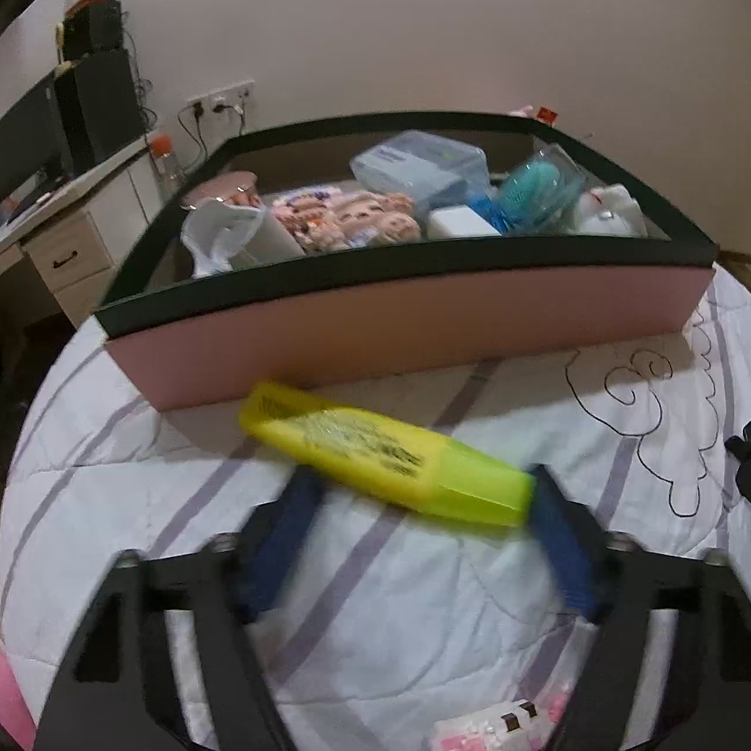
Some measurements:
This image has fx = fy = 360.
The yellow highlighter at (395, 461) width? 1.0 in.
